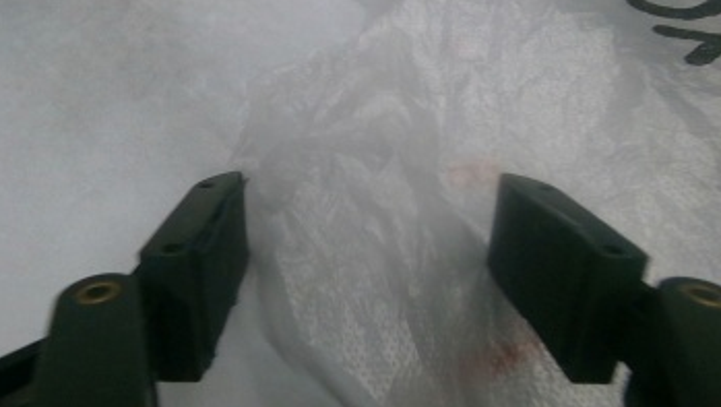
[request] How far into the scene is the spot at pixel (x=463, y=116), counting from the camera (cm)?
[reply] It's roughly 12.7 centimeters from the lens.
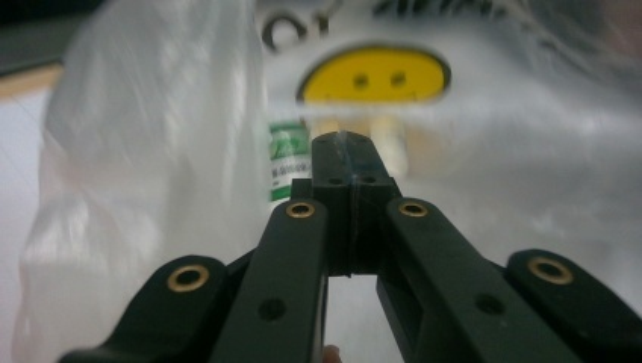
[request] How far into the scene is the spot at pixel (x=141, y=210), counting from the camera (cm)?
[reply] It's roughly 21.0 centimeters from the lens.
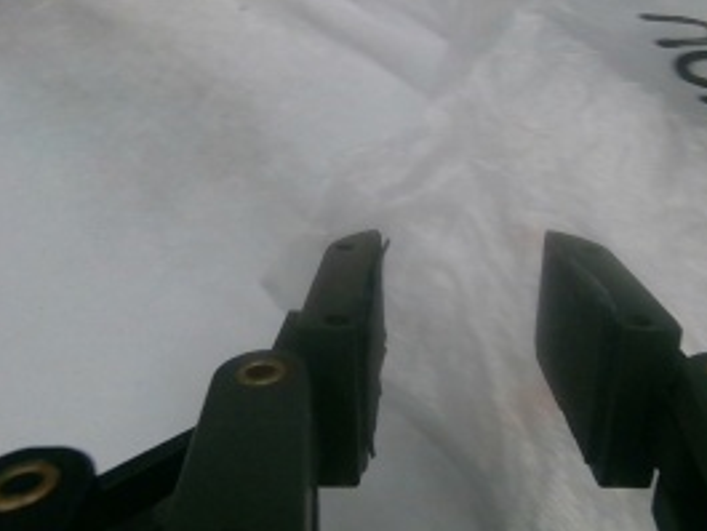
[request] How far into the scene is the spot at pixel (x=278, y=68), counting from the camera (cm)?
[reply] It's roughly 20.6 centimeters from the lens.
